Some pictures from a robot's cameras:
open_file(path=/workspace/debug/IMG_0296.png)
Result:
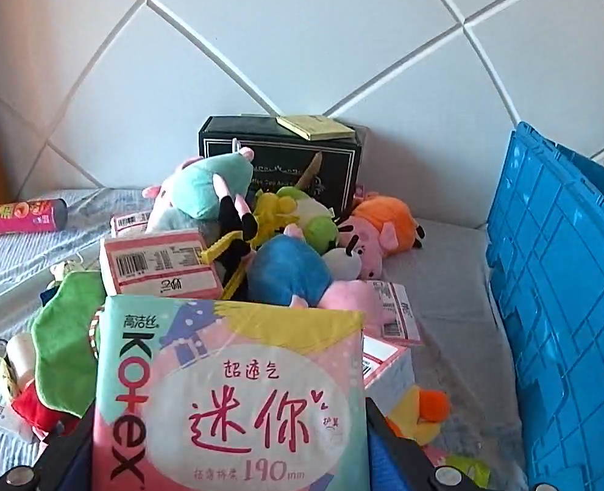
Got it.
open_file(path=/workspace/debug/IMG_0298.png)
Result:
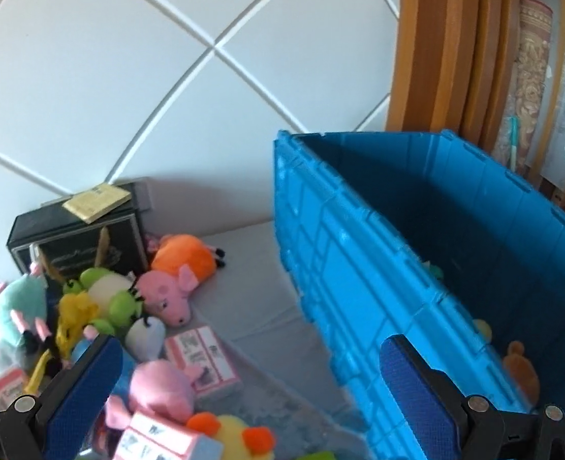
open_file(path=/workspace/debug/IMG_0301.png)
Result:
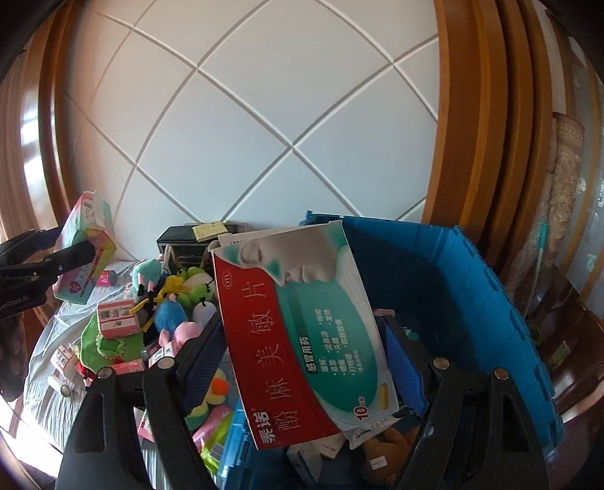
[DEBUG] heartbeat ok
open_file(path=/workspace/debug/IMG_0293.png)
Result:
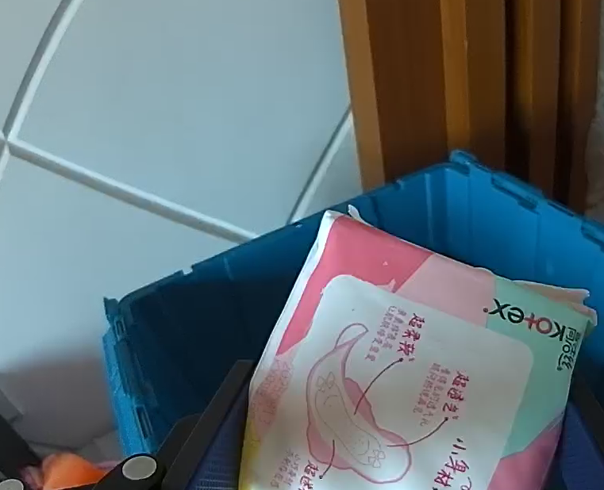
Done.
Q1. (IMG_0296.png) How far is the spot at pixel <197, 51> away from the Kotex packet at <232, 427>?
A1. That's roughly 73.4 cm.

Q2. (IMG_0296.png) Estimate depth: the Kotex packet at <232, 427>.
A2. Around 8.4 cm.

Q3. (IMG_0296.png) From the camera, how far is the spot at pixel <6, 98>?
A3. The camera is 65.8 cm from the spot at pixel <6, 98>.

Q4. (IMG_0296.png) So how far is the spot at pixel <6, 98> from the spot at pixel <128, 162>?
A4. Straight line: 38.2 cm.

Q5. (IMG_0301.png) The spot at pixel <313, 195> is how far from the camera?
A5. I'd say 74.0 cm.

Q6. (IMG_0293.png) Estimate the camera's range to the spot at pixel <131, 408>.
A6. Around 31.4 cm.

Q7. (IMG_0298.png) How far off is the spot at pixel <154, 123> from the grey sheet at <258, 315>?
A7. Around 43.4 cm, point to point.

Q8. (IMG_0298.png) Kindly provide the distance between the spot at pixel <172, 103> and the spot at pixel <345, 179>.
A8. That's roughly 37.4 cm.

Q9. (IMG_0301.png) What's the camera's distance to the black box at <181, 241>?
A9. About 70.2 cm from the camera.

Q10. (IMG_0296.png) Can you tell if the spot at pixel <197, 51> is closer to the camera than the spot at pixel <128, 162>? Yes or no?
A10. Yes.

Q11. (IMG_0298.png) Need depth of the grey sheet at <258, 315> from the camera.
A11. Roughly 57.7 cm from the viewpoint.

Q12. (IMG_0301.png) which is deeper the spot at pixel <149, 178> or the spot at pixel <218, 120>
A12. The spot at pixel <149, 178>, I'd say.

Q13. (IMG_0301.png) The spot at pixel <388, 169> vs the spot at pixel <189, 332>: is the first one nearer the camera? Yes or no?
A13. No.

